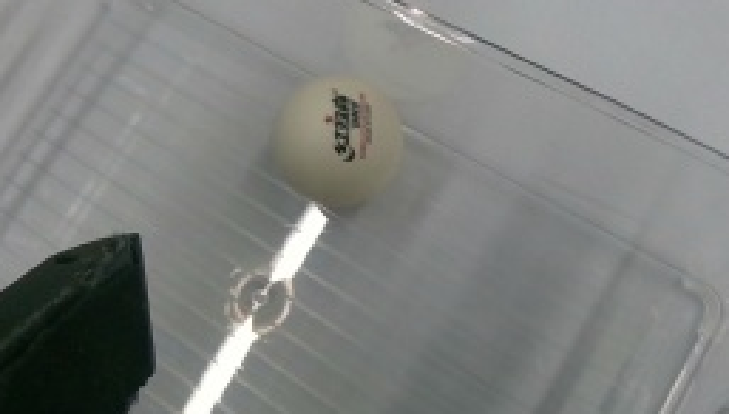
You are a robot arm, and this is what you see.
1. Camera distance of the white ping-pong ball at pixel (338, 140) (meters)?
About 0.177 meters
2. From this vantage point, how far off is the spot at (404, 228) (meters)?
About 0.209 meters
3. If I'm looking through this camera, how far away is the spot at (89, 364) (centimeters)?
About 7.3 centimeters
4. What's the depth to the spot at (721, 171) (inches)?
About 7.6 inches
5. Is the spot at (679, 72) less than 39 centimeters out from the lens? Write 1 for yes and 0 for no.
1
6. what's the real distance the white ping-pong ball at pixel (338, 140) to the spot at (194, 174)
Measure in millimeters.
About 77 millimeters
